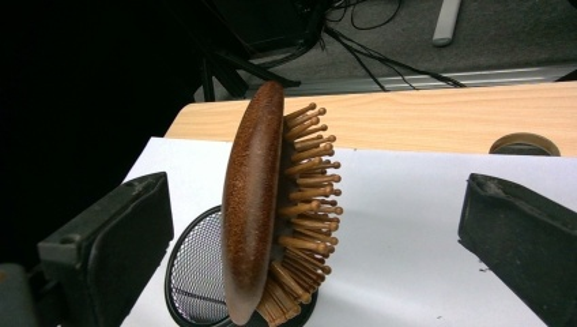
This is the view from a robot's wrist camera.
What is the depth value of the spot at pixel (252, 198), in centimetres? Around 8.3 centimetres.
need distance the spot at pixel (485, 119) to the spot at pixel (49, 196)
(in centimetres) Around 127.3 centimetres.
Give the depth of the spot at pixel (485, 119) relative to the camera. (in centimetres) Around 29.6 centimetres.
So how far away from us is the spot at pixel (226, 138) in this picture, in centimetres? Around 47.7 centimetres.
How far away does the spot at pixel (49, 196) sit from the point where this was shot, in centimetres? Around 102.5 centimetres.
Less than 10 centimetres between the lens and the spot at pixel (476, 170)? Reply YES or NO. NO.
